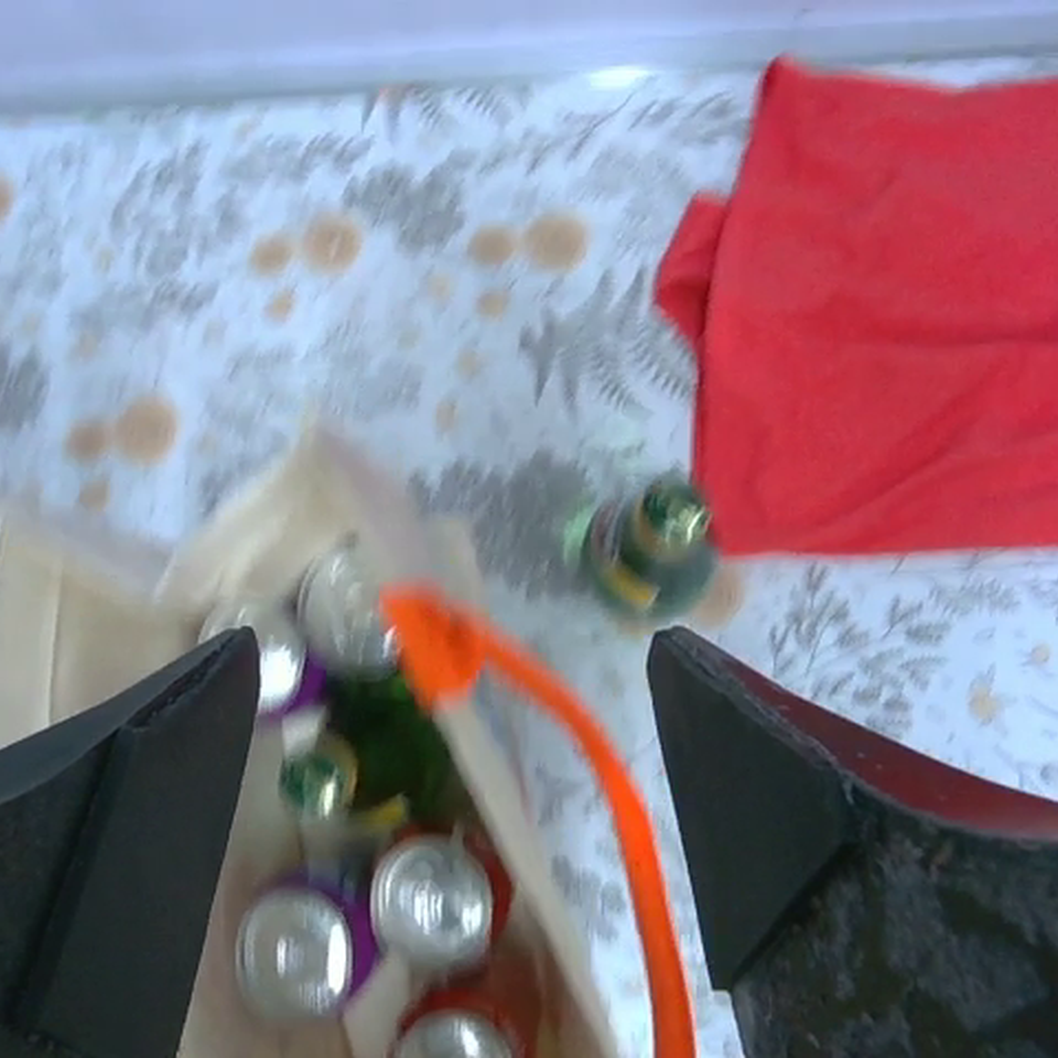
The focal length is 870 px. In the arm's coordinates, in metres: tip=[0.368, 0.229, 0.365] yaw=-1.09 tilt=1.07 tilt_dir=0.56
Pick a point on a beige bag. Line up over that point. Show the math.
Beige bag: pixel (89, 607)
Going straight down, the gripper lands at: (546, 689)
Gap right in the picture ≈ -0.154 m
Gap up in the picture ≈ 0.025 m
Picture right, in the arm's axes = (cos(yaw), sin(yaw)) = (cos(-1.09), sin(-1.09)) = (0.462, -0.887)
Picture up, in the arm's axes = (-sin(yaw), cos(yaw)) = (0.887, 0.462)
Move = gap right × picture right + gap up × picture up = -0.154 × (0.462, -0.887) + 0.025 × (0.887, 0.462) = (-0.049, 0.148) m
New position = tip + move = (0.368, 0.229) + (-0.049, 0.148) = (0.319, 0.377) m
Distance to move = √((-0.049)² + 0.148²) = 0.156 m
Lined up before the move (within 0.02 m)? 0.156 ≥ 0.02, so no
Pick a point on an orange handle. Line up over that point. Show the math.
Orange handle: pixel (446, 644)
Going straight down, the gripper lands at: (546, 689)
Gap right in the picture ≈ -0.019 m
Gap up in the picture ≈ 0.007 m
Picture right, in the arm's axes = (cos(yaw), sin(yaw)) = (cos(-1.09), sin(-1.09)) = (0.462, -0.887)
Picture up, in the arm's axes = (-sin(yaw), cos(yaw)) = (0.887, 0.462)
Move = gap right × picture right + gap up × picture up = -0.019 × (0.462, -0.887) + 0.007 × (0.887, 0.462) = (-0.003, 0.020) m
New position = tip + move = (0.368, 0.229) + (-0.003, 0.020) = (0.365, 0.249) m
Distance to move = √((-0.003)² + 0.020²) = 0.02022 m
Lined up before the move (within 0.02 m)? 0.02022 ≥ 0.02, so no
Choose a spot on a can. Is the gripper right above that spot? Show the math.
Can: pixel (305, 948)
Going straight down, the gripper lands at: (546, 689)
Gap right in the picture ≈ -0.102 m
Gap up in the picture ≈ -0.115 m
Picture right, in the arm's axes = (cos(yaw), sin(yaw)) = (cos(-1.09), sin(-1.09)) = (0.462, -0.887)
Picture up, in the arm's axes = (-sin(yaw), cos(yaw)) = (0.887, 0.462)
Move = gap right × picture right + gap up × picture up = -0.102 × (0.462, -0.887) + (-0.115) × (0.887, 0.462) = (-0.149, 0.037) m
New position = tip + move = (0.368, 0.229) + (-0.149, 0.037) = (0.219, 0.266) m
Distance to move = √((-0.149)² + 0.037²) = 0.154 m
Lined up (within 0.02 m)? 0.154 ≥ 0.02, so no
